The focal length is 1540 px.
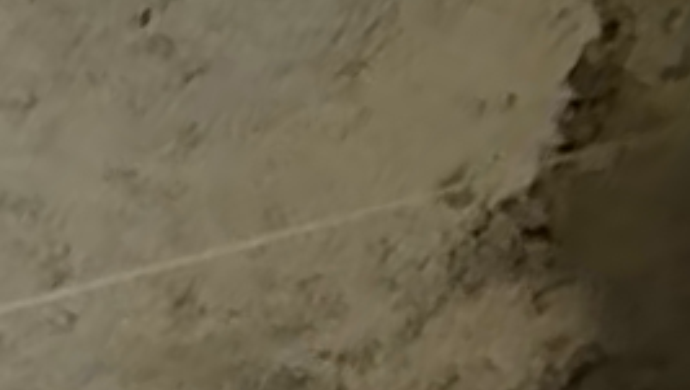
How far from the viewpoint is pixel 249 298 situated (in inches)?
21.82

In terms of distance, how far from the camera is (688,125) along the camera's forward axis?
1.873 ft

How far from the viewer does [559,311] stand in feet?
2.153

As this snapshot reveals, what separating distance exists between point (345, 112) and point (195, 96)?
0.061m

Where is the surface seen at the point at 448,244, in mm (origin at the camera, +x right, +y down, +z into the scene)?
(40, 19, 596)

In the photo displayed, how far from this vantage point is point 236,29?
46.2 centimetres

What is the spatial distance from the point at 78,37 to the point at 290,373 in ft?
0.683

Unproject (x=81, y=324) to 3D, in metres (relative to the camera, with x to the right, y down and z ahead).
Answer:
(-0.089, 0.043, 0.517)

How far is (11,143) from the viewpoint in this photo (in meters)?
0.452

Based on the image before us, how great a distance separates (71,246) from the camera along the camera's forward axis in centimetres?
49.7

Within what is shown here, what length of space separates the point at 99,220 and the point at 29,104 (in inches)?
2.51

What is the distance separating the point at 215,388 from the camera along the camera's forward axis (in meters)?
0.586

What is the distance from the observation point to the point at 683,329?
72.7 centimetres

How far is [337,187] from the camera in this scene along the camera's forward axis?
54.1 centimetres

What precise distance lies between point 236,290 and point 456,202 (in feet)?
0.303

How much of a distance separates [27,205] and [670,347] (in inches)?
14.50

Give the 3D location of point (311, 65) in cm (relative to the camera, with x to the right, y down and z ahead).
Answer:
(-1.1, -4.1, 49.2)

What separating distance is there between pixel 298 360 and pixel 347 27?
0.534 ft
